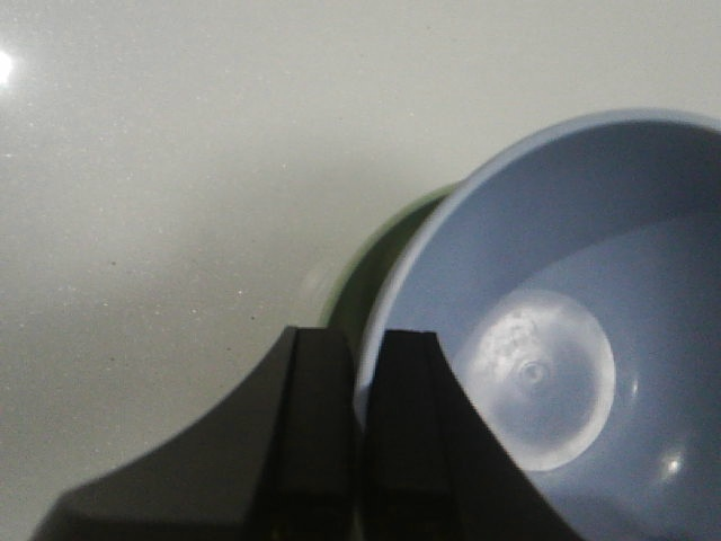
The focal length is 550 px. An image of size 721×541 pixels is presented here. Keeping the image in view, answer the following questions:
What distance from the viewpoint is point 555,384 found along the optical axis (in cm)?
16.9

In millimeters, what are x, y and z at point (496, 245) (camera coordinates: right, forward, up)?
(37, 151, 0)

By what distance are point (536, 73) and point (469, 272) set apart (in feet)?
0.431

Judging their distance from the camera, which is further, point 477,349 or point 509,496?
point 477,349

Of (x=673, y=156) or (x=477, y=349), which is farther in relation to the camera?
(x=477, y=349)

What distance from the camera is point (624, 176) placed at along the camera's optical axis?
14.1 centimetres

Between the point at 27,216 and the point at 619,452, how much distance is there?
0.694 feet

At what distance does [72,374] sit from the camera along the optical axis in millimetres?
196

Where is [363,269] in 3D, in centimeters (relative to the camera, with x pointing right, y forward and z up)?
(0.1, 21.9, -1.0)

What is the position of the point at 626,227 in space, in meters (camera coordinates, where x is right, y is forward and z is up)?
(0.075, 0.157, 0.005)

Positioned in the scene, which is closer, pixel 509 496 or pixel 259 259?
pixel 509 496

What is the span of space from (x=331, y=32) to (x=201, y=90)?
0.058 m

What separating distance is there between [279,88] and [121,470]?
0.177m

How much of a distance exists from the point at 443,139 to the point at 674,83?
0.382ft

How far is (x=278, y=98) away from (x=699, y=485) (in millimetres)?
192

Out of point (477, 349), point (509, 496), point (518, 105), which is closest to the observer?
point (509, 496)

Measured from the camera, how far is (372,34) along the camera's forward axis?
231 mm

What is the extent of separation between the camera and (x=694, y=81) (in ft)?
0.850

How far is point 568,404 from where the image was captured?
17.0cm

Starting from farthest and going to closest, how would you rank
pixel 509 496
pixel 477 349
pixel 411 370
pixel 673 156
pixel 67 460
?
pixel 67 460 → pixel 477 349 → pixel 673 156 → pixel 411 370 → pixel 509 496

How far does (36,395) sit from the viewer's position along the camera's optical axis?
19.3 centimetres

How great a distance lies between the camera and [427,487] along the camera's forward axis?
0.072 meters

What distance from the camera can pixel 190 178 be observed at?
0.691 feet
